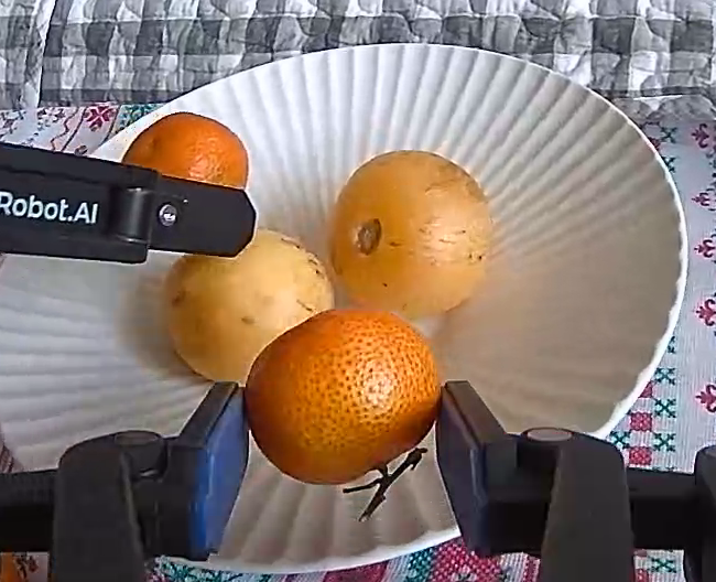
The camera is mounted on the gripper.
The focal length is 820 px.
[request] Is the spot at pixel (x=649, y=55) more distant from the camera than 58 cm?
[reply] No
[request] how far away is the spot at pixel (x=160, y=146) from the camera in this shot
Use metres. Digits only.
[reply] 0.224
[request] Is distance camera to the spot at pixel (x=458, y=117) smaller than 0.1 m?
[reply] No
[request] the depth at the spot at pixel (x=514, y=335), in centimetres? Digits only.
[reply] 23.0
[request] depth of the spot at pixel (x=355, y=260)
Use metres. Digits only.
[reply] 0.240
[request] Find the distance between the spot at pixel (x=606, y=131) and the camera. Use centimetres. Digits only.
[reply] 25.1
